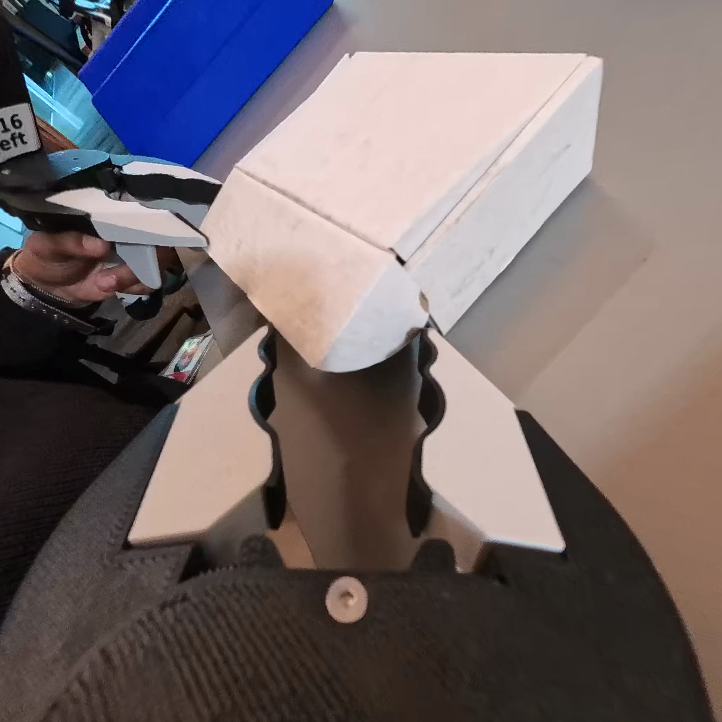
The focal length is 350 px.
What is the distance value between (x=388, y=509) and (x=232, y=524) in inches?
4.10

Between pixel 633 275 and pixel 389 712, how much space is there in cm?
16.8

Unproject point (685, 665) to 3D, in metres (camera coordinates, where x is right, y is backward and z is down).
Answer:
(0.044, -0.049, 0.041)

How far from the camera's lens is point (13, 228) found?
390.5cm

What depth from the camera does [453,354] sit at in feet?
0.372

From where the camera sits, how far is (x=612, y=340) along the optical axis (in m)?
0.140

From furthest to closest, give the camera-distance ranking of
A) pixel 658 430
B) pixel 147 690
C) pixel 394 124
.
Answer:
pixel 394 124 > pixel 658 430 > pixel 147 690

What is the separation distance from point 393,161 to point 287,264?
0.202 feet

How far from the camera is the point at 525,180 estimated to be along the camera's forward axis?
0.138 metres

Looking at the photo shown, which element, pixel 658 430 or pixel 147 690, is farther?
pixel 658 430

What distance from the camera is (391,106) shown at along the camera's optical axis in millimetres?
161

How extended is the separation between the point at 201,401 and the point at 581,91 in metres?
0.168

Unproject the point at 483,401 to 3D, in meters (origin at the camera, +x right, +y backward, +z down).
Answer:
(0.032, -0.094, 0.010)

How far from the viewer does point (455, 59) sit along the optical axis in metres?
0.157

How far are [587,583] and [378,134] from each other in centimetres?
17.1

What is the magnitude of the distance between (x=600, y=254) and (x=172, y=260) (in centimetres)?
32.8

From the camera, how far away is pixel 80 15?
0.970 meters

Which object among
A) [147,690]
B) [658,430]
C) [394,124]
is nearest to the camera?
[147,690]

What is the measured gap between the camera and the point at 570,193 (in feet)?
0.563

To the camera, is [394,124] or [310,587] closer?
[310,587]

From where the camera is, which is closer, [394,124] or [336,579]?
[336,579]

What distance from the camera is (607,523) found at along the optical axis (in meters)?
0.066

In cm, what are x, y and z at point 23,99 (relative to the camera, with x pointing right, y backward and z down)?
(-21.9, -21.6, -16.9)
